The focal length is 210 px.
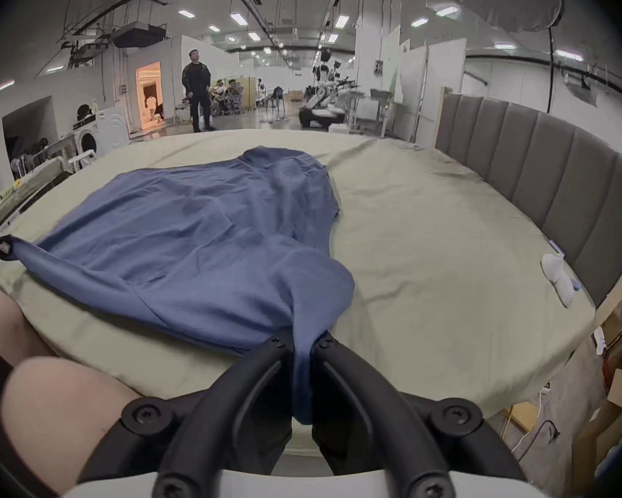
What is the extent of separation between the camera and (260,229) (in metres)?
0.272

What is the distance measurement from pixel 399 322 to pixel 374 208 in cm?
22.6

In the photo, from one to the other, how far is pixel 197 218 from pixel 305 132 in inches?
33.42

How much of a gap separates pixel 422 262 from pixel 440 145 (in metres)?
1.033

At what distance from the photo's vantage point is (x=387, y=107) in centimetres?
298.5

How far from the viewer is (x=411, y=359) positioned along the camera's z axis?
16.8 centimetres

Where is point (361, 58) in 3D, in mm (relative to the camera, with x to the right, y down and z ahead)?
(1410, -5068, 4103)

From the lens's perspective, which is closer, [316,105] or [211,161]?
[211,161]

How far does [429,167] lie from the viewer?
2.097ft

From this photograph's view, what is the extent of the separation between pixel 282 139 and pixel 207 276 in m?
0.754

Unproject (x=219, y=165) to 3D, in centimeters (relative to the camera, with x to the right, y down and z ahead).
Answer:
(-22.5, -20.5, 46.7)

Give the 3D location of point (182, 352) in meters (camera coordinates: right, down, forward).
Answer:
(-0.114, 0.094, 0.154)

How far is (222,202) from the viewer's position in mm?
316

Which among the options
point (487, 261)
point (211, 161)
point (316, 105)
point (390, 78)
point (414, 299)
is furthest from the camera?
point (316, 105)

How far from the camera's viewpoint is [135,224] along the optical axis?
0.867ft

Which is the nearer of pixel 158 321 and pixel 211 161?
pixel 158 321

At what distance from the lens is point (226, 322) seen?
139 millimetres

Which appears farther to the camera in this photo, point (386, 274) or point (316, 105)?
point (316, 105)

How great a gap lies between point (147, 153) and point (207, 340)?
95.1 cm

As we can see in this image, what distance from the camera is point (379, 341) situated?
18.3cm

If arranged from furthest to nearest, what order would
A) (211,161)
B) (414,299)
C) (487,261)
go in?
1. (211,161)
2. (487,261)
3. (414,299)

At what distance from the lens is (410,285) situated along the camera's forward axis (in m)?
0.236

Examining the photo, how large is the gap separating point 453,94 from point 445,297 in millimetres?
1129
